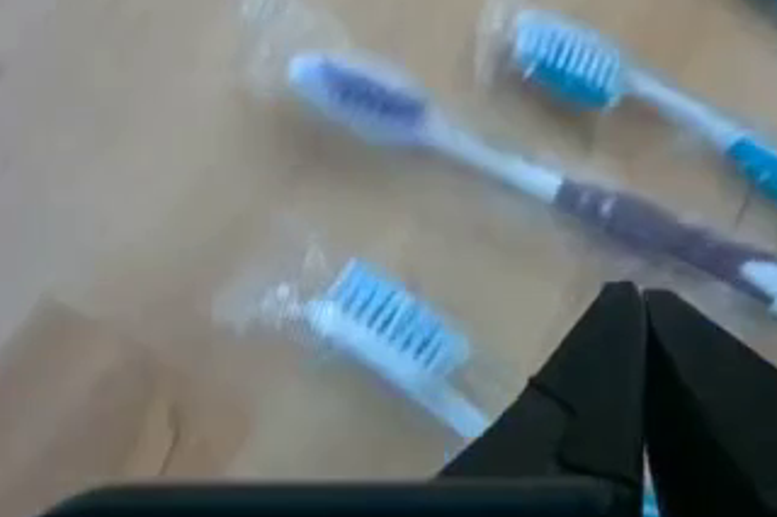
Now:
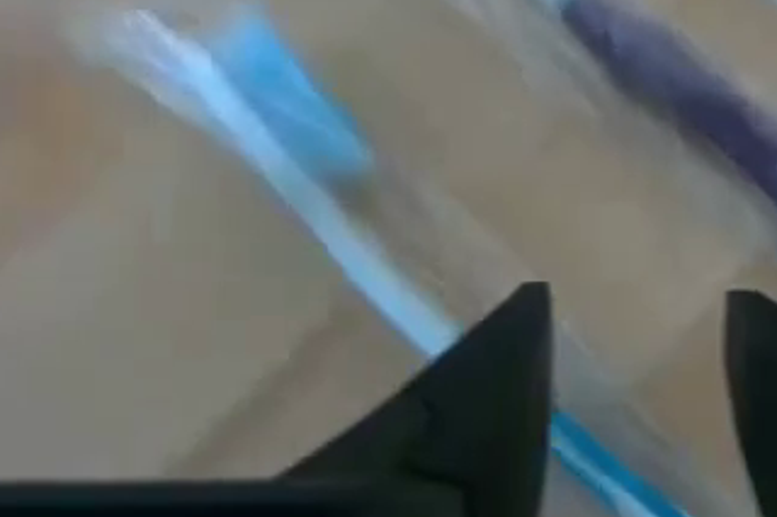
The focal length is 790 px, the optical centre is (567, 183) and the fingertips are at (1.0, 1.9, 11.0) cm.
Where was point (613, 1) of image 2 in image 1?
[594, 188]
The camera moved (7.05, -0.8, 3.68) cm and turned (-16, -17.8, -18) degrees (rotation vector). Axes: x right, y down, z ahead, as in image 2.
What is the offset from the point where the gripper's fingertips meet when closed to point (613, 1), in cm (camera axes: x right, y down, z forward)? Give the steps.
Match in image 1: (594, 188)
Lens distortion: small
Without the rotation = (594, 188) rotated by (16, 17.8, 18) degrees = (888, 8)
Parallax in x = 888 − 613 = 275 px
Pixels from centre = 888 − 567 = 321 px
Depth = (focal length × move right − pixels from centre × move ahead) ÷ parallax = (790 × 7.05 − 321 × 3.68) ÷ 275 = (5569.5 − 1181.28) ÷ 275 = 4388.22 ÷ 275 = 16.0 cm
Right of the camera = (x − centre x) × depth ÷ focal length = (613 − 567) × 16.0 ÷ 790 = 0.9 cm
Down from the camera = (y − centre y) × depth ÷ focal length = (1 − 183) × 16.0 ÷ 790 = -3.7 cm
From the fingertips = (right, down, depth) − fingertips = (0.9, -3.7, 16.0) − (1.0, 1.9, 11.0) = (-0.1, -5.6, 5.0) cm
Would the fingertips close on that exact spot? no
